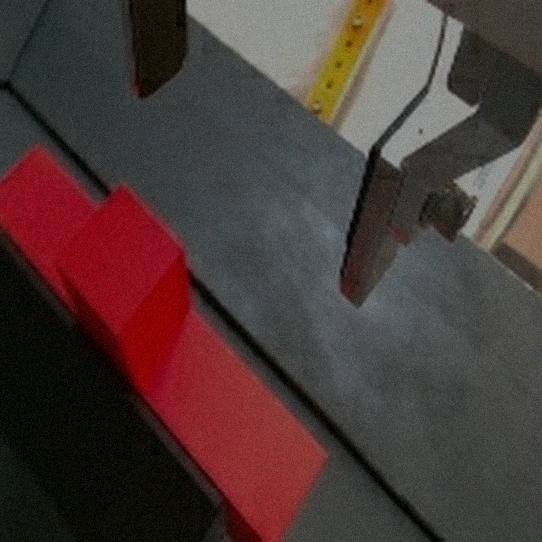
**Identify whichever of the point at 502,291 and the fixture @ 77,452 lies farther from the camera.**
The point at 502,291.

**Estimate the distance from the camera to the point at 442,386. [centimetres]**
About 40.6cm.

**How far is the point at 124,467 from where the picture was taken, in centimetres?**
About 16.7cm.

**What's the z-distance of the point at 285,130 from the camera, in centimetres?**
About 49.7cm.

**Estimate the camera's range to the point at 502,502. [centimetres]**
About 37.4cm.

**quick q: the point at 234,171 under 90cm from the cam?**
Yes.

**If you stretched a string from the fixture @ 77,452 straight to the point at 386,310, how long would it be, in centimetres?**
About 30.3cm.

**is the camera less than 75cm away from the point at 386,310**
Yes.

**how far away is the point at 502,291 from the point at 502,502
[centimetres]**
About 13.9cm.

